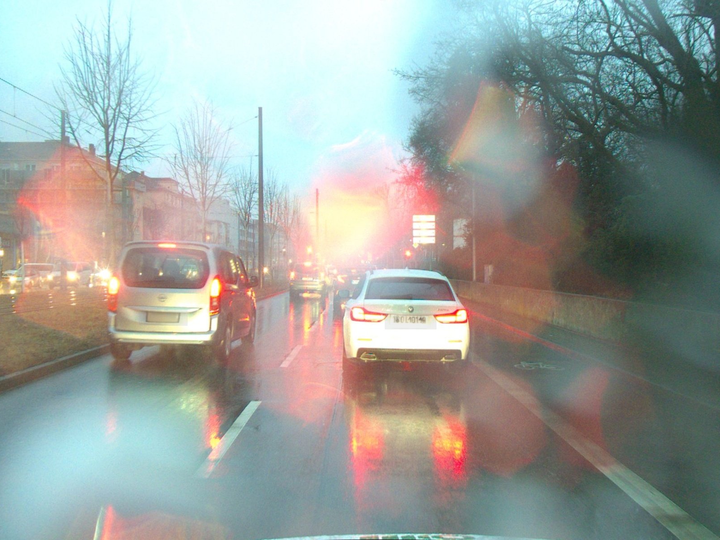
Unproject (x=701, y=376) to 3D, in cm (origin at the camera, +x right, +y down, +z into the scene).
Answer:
(480, 143, 1010)

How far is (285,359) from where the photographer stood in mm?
10541

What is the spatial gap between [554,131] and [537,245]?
447 cm

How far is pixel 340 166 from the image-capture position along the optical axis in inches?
2297

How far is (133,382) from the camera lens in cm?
1029

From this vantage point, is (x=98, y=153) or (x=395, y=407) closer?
(x=395, y=407)

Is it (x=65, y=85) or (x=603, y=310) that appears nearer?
(x=603, y=310)

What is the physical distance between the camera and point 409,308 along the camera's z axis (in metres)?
9.77

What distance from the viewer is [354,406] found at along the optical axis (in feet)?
31.7

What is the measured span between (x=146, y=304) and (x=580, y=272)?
13.9 m

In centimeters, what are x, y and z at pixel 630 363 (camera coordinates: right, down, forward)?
(417, 137, 1112)

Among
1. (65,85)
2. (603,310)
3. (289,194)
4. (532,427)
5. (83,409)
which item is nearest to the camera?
(532,427)

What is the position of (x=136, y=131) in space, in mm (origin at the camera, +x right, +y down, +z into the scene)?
(-5048, -2991, 16551)

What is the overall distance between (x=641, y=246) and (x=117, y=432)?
11900 millimetres

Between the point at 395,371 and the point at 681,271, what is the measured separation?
277 inches

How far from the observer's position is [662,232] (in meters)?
16.5

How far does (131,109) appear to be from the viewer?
16.5m

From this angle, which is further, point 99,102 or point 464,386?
point 99,102

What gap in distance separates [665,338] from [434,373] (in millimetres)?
4290

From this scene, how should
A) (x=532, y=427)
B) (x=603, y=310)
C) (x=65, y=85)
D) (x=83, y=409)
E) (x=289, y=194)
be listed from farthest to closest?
(x=289, y=194), (x=65, y=85), (x=603, y=310), (x=83, y=409), (x=532, y=427)

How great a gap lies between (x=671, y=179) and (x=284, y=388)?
1007cm

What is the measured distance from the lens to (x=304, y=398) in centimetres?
967

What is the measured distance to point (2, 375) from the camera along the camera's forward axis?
9.15 metres
